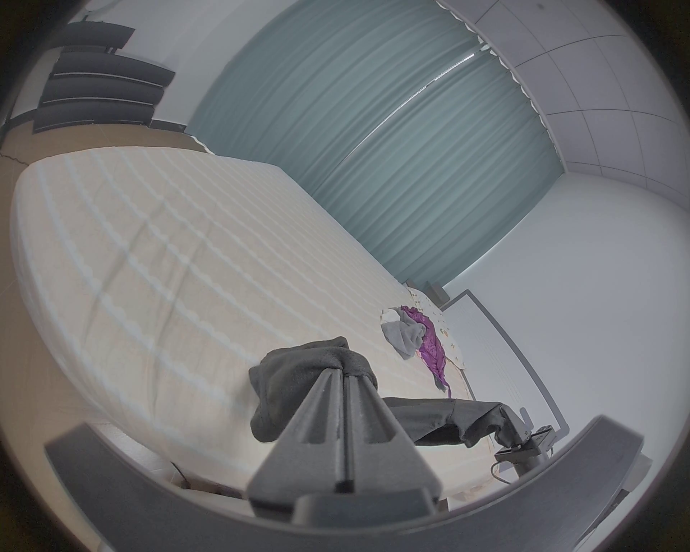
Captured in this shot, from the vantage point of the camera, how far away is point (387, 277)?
54.92 inches

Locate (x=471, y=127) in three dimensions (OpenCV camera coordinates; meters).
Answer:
(1.173, -1.364, 1.214)

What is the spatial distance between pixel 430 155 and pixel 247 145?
5.550 feet

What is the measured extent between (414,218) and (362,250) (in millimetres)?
708

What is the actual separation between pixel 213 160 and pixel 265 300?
2.128 ft

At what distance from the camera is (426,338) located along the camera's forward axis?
2.585 ft

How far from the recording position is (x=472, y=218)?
161.5cm

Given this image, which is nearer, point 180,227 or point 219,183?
point 180,227

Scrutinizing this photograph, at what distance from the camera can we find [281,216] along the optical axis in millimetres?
696

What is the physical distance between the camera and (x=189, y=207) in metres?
0.35

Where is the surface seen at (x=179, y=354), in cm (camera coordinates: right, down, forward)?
(-21.4, 10.2, 18.2)

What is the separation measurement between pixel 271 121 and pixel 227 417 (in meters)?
2.01

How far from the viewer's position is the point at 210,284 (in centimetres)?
28.9

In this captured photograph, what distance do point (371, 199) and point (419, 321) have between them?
123.1 centimetres

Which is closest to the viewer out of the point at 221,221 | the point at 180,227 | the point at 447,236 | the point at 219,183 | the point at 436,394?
the point at 180,227

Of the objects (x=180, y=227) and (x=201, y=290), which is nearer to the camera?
(x=201, y=290)

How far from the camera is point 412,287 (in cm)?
196.7

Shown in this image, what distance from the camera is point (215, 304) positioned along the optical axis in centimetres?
27.4

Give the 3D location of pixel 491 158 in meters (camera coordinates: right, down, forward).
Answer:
(1.425, -1.135, 1.318)

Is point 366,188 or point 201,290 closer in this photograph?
point 201,290

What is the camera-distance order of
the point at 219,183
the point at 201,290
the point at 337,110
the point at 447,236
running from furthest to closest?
1. the point at 447,236
2. the point at 337,110
3. the point at 219,183
4. the point at 201,290

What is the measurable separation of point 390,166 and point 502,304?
5.001 ft

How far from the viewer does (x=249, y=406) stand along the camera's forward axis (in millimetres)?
208
